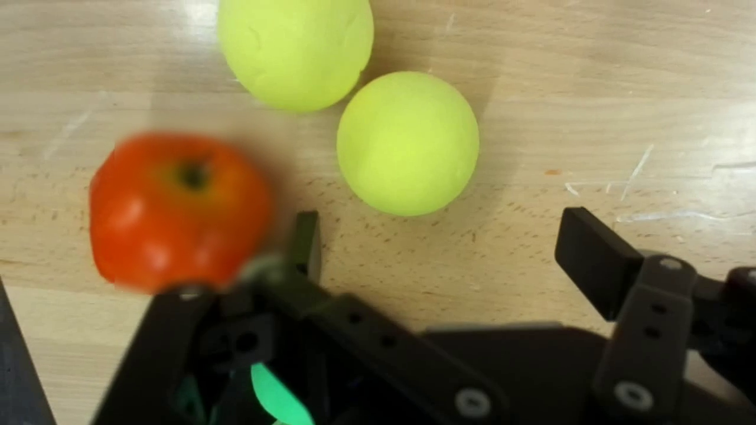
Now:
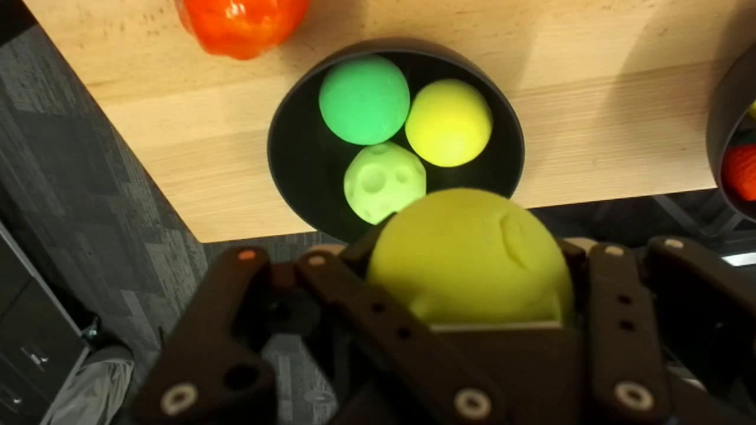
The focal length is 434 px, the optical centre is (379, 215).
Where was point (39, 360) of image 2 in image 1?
out of view
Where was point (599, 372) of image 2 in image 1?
on the gripper
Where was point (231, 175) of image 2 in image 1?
hidden
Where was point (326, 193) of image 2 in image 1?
out of view
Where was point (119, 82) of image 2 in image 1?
[33, 266]
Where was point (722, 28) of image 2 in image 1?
hidden
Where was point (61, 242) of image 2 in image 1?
out of view
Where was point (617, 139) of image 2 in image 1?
out of view
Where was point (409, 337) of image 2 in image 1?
on the gripper
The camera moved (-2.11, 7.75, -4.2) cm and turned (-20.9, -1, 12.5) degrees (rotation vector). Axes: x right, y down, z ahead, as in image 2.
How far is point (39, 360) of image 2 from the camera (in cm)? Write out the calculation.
Match in image 1: out of view, so can't triangulate
Depth ≈ 162.4 cm
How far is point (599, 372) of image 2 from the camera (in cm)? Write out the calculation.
Match in image 1: it moves with the camera, so can't triangulate
Depth ≈ 7.2 cm
